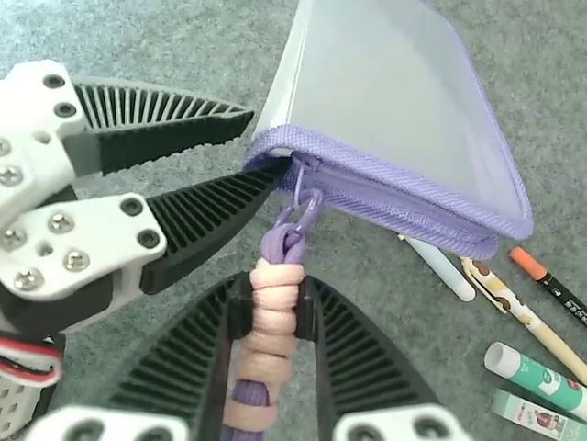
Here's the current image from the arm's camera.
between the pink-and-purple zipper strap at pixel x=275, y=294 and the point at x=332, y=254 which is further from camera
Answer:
the point at x=332, y=254
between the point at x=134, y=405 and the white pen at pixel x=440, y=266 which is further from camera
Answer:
the white pen at pixel x=440, y=266
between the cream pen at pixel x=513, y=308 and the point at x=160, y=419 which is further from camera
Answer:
the cream pen at pixel x=513, y=308
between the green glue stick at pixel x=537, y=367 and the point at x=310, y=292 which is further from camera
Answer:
the green glue stick at pixel x=537, y=367
